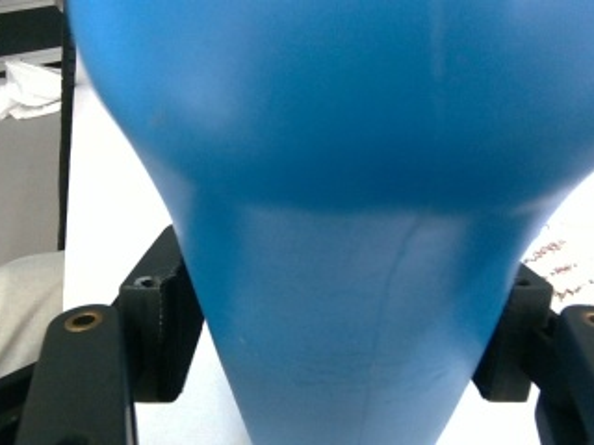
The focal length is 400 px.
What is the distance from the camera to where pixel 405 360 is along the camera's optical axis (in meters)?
0.06

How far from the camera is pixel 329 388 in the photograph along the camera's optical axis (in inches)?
2.73

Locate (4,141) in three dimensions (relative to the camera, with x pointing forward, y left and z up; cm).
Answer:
(139.0, 105.2, 29.1)

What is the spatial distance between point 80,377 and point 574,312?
77 mm

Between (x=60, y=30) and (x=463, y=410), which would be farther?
(x=60, y=30)

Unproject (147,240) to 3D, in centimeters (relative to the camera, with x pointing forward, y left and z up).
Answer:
(22.3, 8.4, -1.0)

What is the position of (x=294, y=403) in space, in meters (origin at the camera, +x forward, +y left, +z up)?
(0.075, 0.001, -0.034)

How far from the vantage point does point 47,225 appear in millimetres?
1098

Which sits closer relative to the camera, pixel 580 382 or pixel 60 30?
pixel 580 382

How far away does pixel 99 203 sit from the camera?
0.801ft

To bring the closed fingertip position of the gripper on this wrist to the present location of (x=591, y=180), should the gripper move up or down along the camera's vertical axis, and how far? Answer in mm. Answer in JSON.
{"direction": "up", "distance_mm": 31}

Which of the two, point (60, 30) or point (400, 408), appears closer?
point (400, 408)

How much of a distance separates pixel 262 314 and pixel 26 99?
185.1 centimetres

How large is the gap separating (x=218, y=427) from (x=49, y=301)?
27.2cm

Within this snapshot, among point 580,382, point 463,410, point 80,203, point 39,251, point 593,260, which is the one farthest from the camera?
point 39,251

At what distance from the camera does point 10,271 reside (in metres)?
0.37

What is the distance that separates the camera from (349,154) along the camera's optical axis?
0.124 ft

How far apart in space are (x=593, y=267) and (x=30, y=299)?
1.343 ft

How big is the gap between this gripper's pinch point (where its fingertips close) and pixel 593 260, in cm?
17.1

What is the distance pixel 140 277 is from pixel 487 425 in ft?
0.48

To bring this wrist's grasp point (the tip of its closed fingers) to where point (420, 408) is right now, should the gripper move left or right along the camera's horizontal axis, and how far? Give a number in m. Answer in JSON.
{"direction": "right", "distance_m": 0.020}

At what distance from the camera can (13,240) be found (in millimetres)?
1067

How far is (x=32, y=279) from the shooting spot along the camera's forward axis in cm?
35.9

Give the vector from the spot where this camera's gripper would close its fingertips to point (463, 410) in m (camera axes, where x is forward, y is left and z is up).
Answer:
(0.047, -0.061, -0.067)

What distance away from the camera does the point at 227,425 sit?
157mm

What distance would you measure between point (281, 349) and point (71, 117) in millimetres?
342

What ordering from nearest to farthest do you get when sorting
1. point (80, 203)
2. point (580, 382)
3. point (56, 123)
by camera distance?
point (580, 382) < point (80, 203) < point (56, 123)
